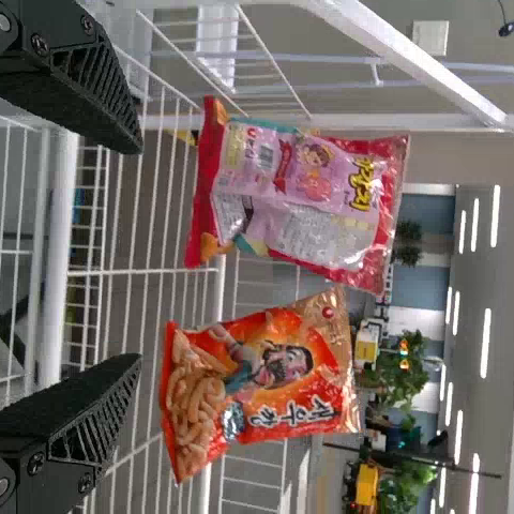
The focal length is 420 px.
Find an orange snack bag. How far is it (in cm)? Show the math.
Pixel: (266, 375)
Edges: (161, 405), (351, 364)
Size in the image = √((351 - 161)² + (405 - 364)²) = 194 px
Actual size ≈ 19.9 cm
Depth = focal length · actual size / size in the image = 420 · 19.9 / 194 = 43.1 cm
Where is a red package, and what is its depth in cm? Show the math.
Pixel: (308, 200)
Edges: (198, 181), (396, 210)
Size in the image = √((396 - 198)² + (210 - 181)²) = 200 px
Actual size ≈ 21.1 cm
Depth = focal length · actual size / size in the image = 420 · 21.1 / 200 = 44.3 cm
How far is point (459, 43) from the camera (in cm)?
142.1
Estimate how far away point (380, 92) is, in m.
1.491
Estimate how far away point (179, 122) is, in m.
0.508
